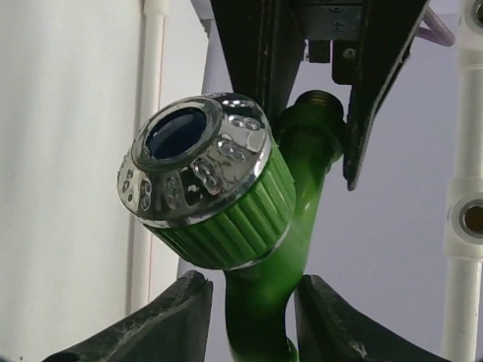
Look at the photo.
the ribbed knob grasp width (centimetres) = 3.8
